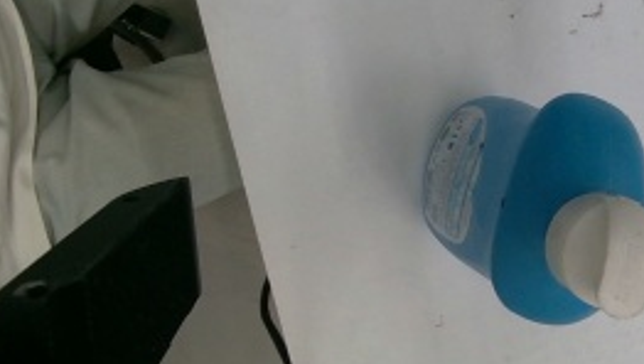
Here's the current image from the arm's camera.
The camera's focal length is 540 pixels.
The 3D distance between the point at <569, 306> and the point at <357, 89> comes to 19.4 cm.
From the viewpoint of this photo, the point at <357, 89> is 33.2 cm away.
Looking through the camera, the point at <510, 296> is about 18.4 cm away.
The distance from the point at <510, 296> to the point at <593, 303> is 3.9 cm.
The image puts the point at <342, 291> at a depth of 34.9 cm.
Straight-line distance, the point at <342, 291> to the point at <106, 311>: 28.3 cm.
